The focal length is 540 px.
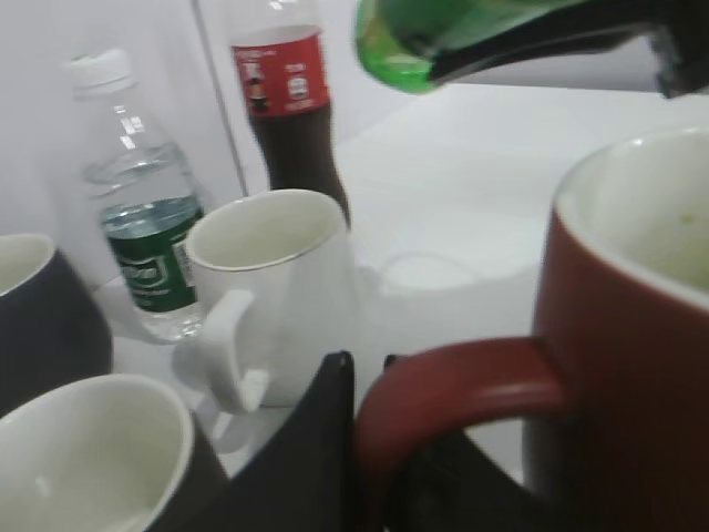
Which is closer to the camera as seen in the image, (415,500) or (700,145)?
(415,500)

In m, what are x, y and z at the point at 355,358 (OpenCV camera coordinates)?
(0.000, 0.061, 0.299)

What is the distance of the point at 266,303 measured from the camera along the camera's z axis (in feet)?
0.83

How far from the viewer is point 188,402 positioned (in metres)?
0.30

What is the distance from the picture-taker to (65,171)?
389 millimetres

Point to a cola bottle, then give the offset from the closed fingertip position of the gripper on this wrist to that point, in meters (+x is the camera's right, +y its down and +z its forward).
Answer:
(291, 110), offset (-0.043, -0.122, 0.237)

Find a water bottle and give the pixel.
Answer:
[133,211]

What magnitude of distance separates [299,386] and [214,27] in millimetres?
322

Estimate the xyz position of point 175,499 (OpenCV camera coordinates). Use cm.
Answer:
(-4.9, 6.9, 15.1)

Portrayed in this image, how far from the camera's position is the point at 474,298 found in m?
0.34

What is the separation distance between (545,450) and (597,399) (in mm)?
20

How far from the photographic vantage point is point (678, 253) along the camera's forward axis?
104mm

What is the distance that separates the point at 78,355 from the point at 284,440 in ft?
0.85

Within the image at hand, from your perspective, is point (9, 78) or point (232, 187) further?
point (232, 187)

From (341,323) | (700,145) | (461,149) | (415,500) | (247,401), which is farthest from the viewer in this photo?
(461,149)

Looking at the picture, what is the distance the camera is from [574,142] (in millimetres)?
531

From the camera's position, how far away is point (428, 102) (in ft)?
2.32

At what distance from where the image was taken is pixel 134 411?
19.7 centimetres

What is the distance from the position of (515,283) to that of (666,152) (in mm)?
261
